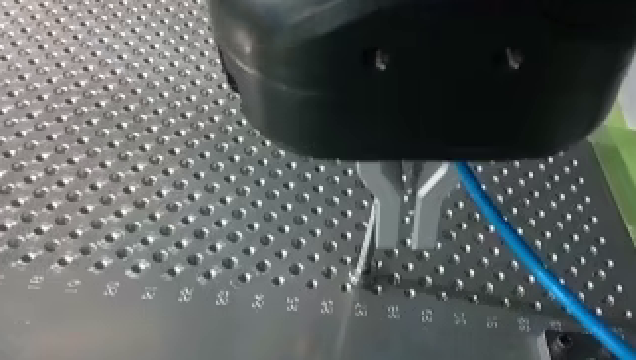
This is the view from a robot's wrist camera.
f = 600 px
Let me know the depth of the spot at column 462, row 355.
About 332 mm from the camera.
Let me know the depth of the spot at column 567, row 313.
About 361 mm from the camera.
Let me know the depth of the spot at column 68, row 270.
About 347 mm from the camera.
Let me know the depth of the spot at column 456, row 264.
About 381 mm from the camera.
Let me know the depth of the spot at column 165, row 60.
About 498 mm from the camera.
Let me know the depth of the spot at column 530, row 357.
About 336 mm from the camera.
